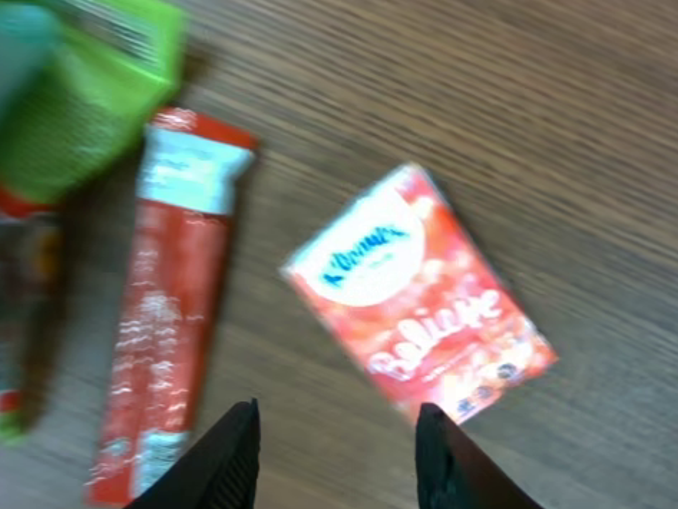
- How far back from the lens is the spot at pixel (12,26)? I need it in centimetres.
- 14.0 cm or so.
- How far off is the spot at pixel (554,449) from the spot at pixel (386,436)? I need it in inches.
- About 2.4 in, straight-line.
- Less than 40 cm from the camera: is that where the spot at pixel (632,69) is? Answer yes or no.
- Yes.
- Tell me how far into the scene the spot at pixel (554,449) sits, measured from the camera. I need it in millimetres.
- The depth is 170 mm.
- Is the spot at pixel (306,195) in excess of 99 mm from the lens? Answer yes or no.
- Yes.
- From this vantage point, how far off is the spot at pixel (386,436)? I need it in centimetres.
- I'd say 17.3 cm.
